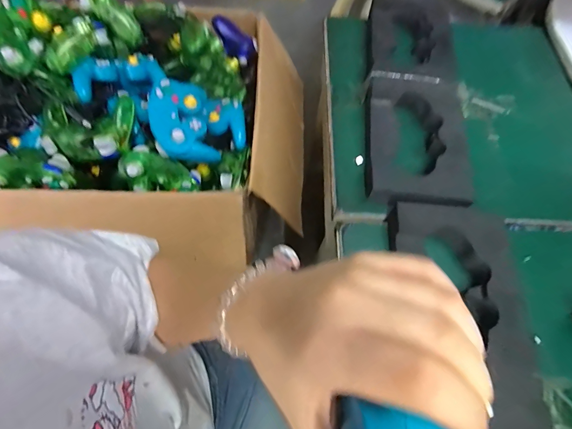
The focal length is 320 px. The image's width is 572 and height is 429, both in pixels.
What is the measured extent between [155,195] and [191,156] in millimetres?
83

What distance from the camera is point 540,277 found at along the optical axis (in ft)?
1.263

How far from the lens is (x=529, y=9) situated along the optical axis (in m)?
0.707

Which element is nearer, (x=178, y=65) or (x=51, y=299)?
(x=51, y=299)

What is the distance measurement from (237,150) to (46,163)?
0.280 metres

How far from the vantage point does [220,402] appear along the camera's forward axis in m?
0.466

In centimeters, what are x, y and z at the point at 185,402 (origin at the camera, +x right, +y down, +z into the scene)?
(-12.5, 23.5, 40.0)

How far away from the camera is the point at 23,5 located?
49.6cm

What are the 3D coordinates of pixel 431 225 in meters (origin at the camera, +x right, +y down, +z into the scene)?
(0.169, 0.013, 0.372)

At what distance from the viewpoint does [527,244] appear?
1.325 ft

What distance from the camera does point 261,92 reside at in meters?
0.580

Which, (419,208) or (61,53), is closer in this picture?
(419,208)

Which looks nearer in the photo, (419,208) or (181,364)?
(419,208)

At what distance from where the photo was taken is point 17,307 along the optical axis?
0.145 meters

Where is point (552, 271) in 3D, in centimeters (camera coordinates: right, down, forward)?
(32.8, 7.0, 39.4)

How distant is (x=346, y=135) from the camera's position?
1.531 ft

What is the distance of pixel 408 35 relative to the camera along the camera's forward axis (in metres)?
0.545

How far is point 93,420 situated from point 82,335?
73 mm

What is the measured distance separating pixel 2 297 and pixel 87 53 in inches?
19.44

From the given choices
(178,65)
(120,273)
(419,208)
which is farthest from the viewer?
(178,65)

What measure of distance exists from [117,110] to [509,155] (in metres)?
0.579

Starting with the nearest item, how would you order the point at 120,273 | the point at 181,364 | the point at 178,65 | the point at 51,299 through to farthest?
1. the point at 51,299
2. the point at 120,273
3. the point at 181,364
4. the point at 178,65

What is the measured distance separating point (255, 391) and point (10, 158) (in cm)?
49.8
